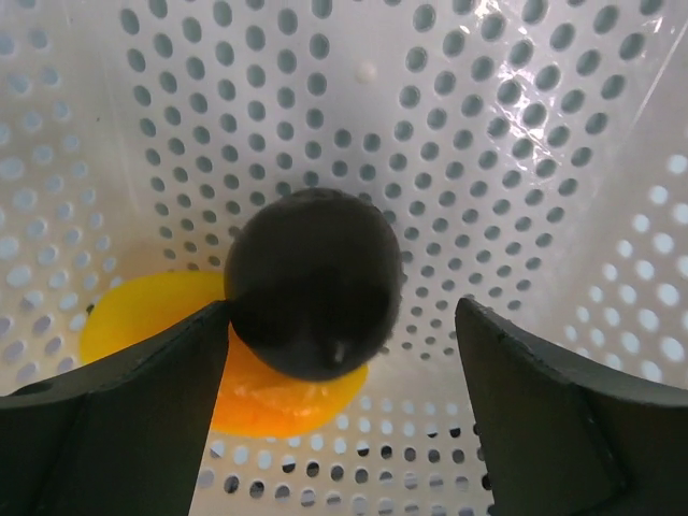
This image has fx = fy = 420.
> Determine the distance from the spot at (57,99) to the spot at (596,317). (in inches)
Roughly 8.3 inches.
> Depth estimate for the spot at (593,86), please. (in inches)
Estimated at 5.3 inches.
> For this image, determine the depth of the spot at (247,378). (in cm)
16.3 centimeters from the camera.
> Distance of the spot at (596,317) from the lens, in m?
About 0.160 meters.
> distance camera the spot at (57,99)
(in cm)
The depth is 14.2 centimeters.
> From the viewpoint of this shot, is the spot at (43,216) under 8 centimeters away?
nope
